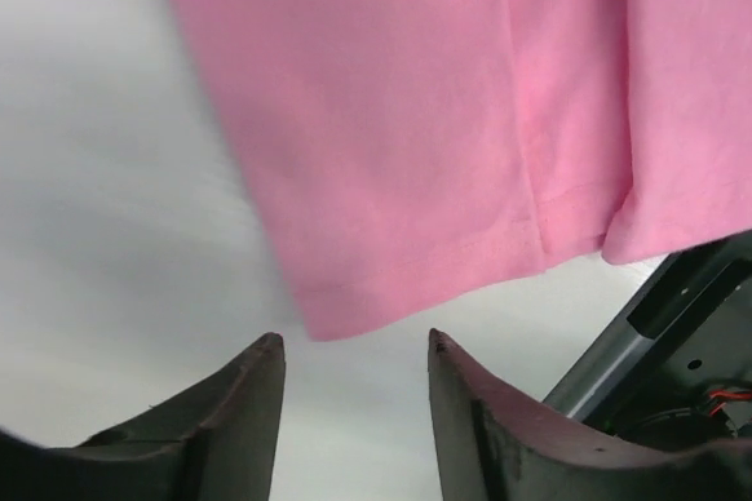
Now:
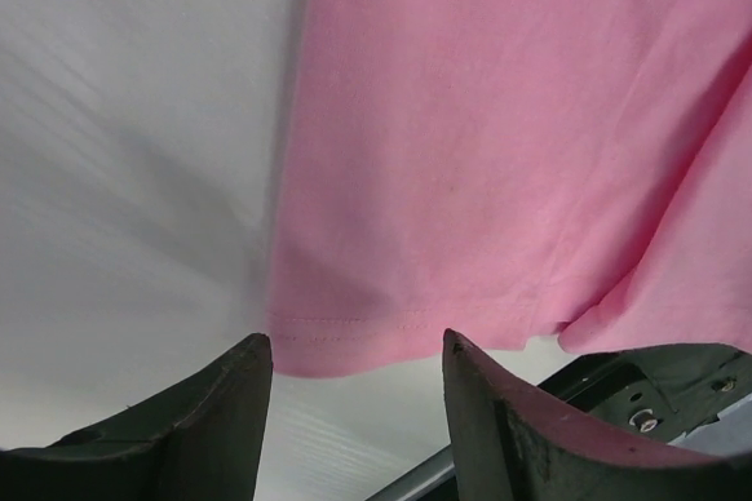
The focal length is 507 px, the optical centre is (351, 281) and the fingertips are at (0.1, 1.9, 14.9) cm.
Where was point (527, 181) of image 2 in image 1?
[451, 117]
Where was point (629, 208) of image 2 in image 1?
[595, 100]
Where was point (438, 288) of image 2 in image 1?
[423, 237]
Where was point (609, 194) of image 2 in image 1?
[559, 95]
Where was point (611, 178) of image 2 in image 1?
[552, 80]
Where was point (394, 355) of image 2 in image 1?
[408, 307]
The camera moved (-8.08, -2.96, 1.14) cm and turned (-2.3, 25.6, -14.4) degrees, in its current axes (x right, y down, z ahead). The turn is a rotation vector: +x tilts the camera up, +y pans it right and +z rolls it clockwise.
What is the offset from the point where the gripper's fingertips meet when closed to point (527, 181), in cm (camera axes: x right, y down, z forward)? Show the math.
Match in image 1: (451, 117)
Lens distortion: small
Corrected for the turn = (451, 117) rotated by (2.3, -25.6, 14.4) degrees = (264, 97)
Shift in x = 264 - 527 = -263 px
Pixels from centre = 264 - 351 = -87 px
Depth = (focal length * move right - pixels from centre * move ahead) / shift = (507 * (-8.08) - (-87) * 1.14) / (-263) = (-4096.56 - (-99.18)) / (-263) = -3997.38 / (-263) = 15.2 cm
Right of the camera = (x - centre x) * depth / focal length = (527 - 351) * 15.2 / 507 = 5.3 cm
Down from the camera = (y - centre y) * depth / focal length = (181 - 281) * 15.2 / 507 = -3.0 cm
Offset = (right, down, depth) - fingertips = (5.3, -3.0, 15.2) - (0.1, 1.9, 14.9) = (5.2, -4.9, 0.3) cm
If I closed now, would that point be between the fingertips? no
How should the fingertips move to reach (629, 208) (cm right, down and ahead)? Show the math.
Match in image 1: (595, 100)
Lens distortion: small
Corrected for the turn = (595, 100) rotated by (2.3, -25.6, 14.4) degrees = (390, 132)
Shift in x = 390 - 629 = -239 px
Pixels from centre = 390 - 351 = 39 px
Depth = (focal length * move right - pixels from centre * move ahead) / shift = (507 * (-8.08) - 39 * 1.14) / (-239) = (-4096.56 - 44.46) / (-239) = -4141.02 / (-239) = 17.3 cm
Right of the camera = (x - centre x) * depth / focal length = (629 - 351) * 17.3 / 507 = 9.5 cm
Down from the camera = (y - centre y) * depth / focal length = (208 - 281) * 17.3 / 507 = -2.5 cm
Offset = (right, down, depth) - fingertips = (9.5, -2.5, 17.3) - (0.1, 1.9, 14.9) = (9.4, -4.4, 2.4) cm
If I closed now, would that point be between the fingertips? no
